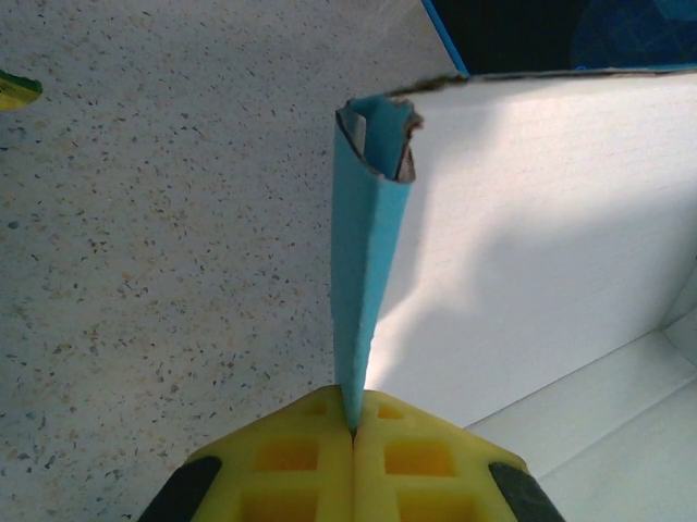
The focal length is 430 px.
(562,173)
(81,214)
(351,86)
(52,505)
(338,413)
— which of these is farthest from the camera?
(351,86)

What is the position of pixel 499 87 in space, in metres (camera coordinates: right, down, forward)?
(0.030, -0.034, 0.083)

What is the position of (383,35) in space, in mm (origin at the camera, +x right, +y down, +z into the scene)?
(41, -260, 485)

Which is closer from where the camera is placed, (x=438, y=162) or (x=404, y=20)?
(x=438, y=162)

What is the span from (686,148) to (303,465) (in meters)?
0.139

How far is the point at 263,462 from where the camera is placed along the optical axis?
0.066m

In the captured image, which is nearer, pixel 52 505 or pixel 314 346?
pixel 52 505

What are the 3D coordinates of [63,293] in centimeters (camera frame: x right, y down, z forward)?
(-11.2, 1.3, 16.5)

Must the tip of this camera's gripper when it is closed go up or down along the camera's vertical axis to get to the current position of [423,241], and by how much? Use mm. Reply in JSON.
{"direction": "up", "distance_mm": 38}

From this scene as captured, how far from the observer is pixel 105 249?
18.3cm

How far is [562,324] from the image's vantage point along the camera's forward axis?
157 millimetres

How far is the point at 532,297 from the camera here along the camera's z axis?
135 mm

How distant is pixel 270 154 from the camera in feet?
0.913

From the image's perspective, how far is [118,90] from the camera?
0.709ft

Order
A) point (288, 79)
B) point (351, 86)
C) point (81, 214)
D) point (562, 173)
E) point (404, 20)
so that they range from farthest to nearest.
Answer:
point (404, 20) > point (351, 86) > point (288, 79) > point (81, 214) > point (562, 173)

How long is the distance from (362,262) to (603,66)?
0.686m

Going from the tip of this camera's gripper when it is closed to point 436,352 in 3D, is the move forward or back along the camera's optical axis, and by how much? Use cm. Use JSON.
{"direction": "forward", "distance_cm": 3.4}

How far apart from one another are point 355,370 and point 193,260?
16.2 centimetres

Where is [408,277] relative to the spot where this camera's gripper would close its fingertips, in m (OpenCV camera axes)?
(0.013, -0.030, 0.009)

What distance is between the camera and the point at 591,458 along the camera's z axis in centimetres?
18.0

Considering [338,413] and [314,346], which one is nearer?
[338,413]

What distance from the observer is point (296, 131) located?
30.7 centimetres

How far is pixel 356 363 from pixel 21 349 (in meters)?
0.144

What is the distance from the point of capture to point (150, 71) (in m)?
0.235

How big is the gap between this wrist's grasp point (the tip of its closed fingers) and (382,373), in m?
0.029

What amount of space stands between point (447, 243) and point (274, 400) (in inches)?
5.82

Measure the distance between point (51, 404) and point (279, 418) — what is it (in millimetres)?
122
